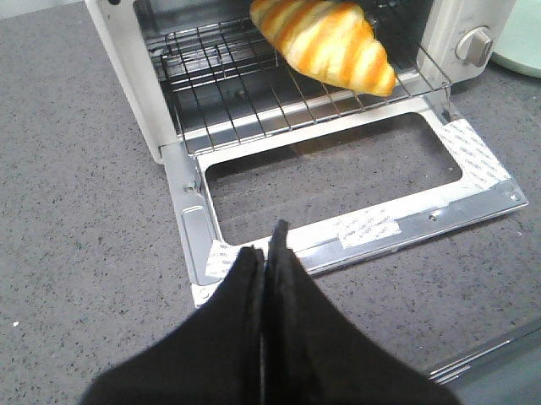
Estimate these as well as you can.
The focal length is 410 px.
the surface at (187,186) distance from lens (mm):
366
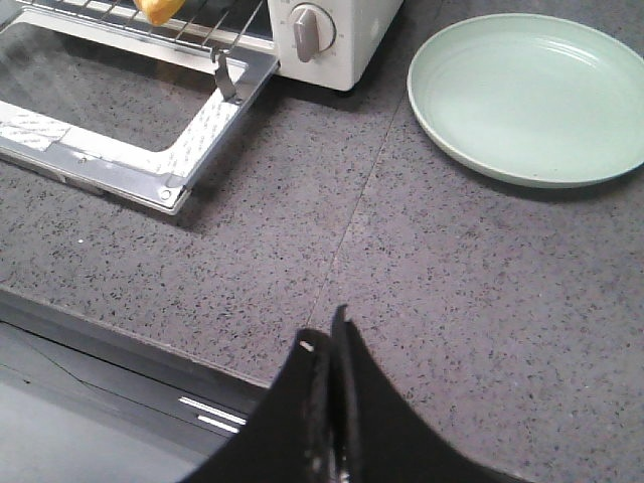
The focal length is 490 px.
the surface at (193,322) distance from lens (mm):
316
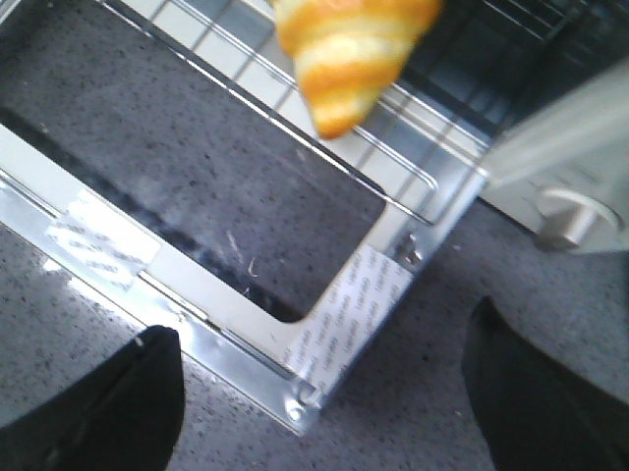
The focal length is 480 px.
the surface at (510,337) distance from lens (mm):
100
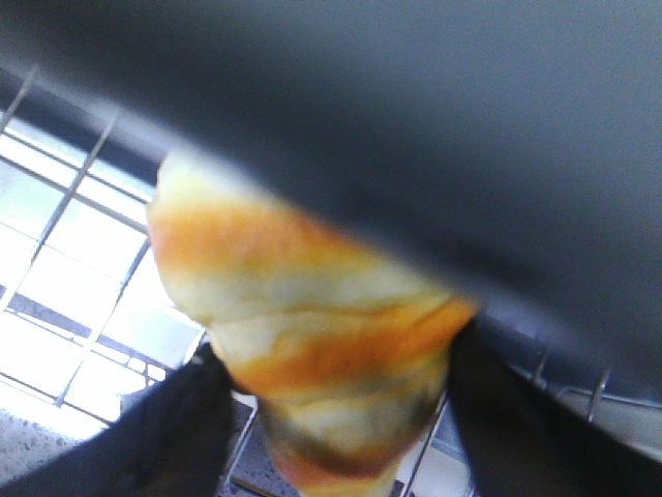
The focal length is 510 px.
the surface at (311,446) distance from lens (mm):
89
